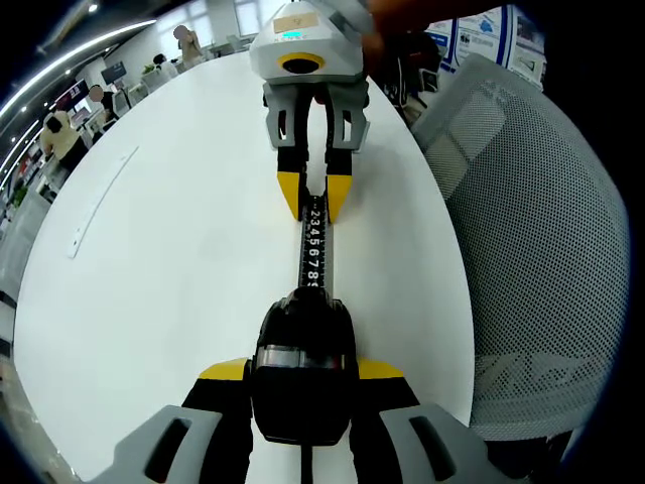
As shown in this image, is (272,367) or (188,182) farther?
(188,182)

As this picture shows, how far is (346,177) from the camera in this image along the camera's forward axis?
0.17m

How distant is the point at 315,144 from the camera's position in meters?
0.27

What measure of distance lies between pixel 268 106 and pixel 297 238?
129 millimetres

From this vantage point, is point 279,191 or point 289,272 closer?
point 289,272

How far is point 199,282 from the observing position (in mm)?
185

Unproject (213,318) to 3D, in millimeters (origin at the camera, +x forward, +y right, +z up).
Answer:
(170, -87, -55)

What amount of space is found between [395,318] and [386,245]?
6.8cm

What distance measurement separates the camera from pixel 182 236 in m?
0.21

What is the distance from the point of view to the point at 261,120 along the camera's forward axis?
1.053 ft

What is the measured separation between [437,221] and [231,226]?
0.22 m

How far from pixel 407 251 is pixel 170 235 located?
26.1 centimetres

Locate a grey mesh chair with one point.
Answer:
(543, 251)

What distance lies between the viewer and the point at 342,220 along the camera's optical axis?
20.8cm

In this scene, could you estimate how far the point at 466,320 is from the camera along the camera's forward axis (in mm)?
153

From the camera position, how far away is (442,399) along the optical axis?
4.88 inches

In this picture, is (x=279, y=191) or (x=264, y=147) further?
(x=264, y=147)

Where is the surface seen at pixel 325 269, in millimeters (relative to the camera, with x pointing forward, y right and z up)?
(174, 11, -11)

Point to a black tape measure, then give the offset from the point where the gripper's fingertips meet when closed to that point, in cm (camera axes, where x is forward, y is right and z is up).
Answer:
(301,368), offset (-4.0, -0.7, 1.4)
